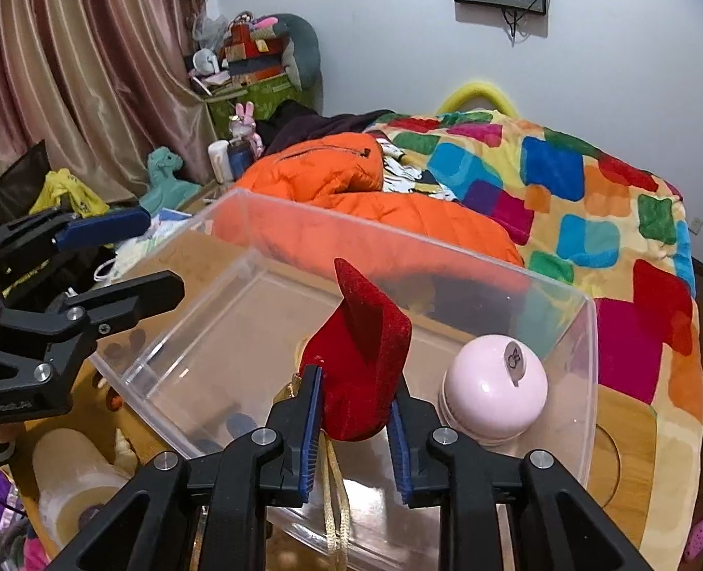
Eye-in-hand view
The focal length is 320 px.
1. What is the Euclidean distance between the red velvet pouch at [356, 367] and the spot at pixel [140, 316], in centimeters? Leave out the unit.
8.9
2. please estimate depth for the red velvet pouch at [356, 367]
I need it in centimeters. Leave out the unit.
11.7
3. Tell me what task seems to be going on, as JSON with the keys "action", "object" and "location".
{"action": "holding or moving", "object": "red velvet pouch", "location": "over a clear plastic bin"}
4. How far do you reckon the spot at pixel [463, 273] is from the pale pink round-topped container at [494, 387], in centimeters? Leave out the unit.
6.8
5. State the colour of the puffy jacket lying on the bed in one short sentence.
The puffy jacket is orange.
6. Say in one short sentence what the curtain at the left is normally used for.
It is normally used to cover a window and block light.
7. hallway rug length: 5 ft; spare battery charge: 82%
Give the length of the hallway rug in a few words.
5 ft
